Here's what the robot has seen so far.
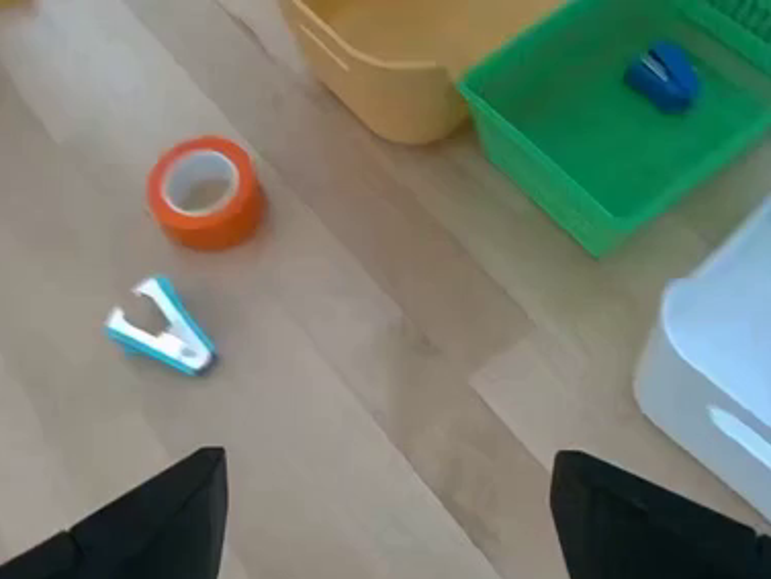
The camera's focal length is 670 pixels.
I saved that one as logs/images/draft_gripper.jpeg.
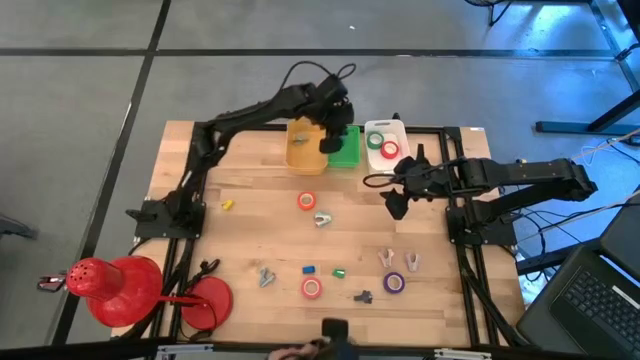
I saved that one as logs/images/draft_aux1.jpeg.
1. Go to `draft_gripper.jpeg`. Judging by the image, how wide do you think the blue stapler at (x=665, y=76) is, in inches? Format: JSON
{"result_in": 1.4}
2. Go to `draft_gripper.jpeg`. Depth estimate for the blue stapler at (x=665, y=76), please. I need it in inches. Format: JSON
{"result_in": 13.6}
